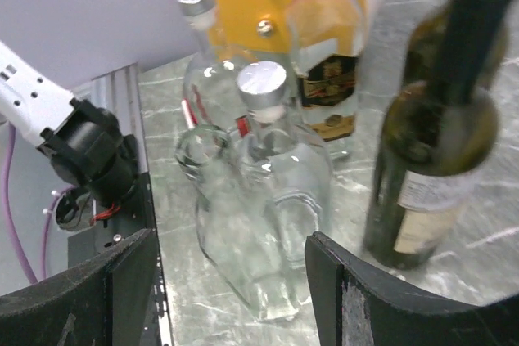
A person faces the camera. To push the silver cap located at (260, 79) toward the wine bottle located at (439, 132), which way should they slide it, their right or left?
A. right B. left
B
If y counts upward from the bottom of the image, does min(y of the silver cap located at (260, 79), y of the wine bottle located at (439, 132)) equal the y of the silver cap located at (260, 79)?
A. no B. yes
A
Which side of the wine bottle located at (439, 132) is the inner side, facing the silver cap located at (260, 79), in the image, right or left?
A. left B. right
A
